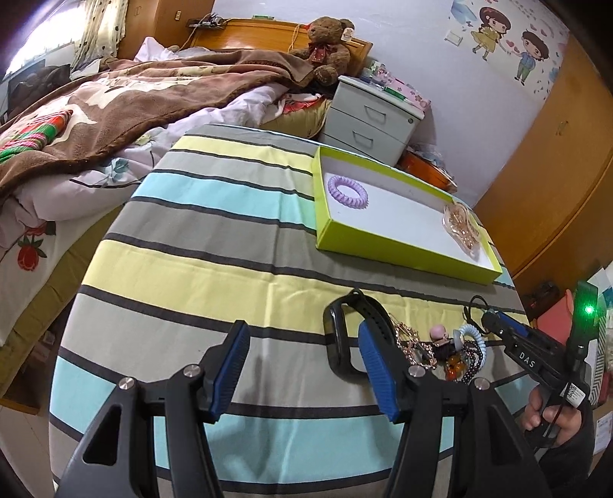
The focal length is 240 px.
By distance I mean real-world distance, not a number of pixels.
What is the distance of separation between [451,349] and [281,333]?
0.146 meters

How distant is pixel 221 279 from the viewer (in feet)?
0.535

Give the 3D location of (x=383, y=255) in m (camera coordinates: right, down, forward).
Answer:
(0.076, -0.007, 0.212)

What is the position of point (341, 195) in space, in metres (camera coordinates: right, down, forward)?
(0.043, -0.077, 0.257)

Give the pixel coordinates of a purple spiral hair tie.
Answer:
(346, 190)

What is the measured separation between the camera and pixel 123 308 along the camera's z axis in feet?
0.410

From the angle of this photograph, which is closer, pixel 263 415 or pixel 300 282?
pixel 263 415

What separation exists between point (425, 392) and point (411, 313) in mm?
146

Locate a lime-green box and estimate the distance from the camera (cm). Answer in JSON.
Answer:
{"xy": [402, 253], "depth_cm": 20.8}

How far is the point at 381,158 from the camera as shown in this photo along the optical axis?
0.967 metres

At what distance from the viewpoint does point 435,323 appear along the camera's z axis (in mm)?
198

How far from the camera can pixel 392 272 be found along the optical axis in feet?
0.722

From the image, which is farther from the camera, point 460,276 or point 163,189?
point 460,276

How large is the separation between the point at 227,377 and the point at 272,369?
2.57 inches

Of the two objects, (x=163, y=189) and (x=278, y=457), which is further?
(x=163, y=189)

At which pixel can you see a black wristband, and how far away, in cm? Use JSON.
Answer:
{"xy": [338, 333], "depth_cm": 14.8}

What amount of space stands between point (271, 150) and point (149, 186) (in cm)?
16.9

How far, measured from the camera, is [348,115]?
89.0 centimetres

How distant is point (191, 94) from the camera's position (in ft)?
1.804

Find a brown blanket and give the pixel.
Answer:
[115, 104]

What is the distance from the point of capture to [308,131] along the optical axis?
919mm
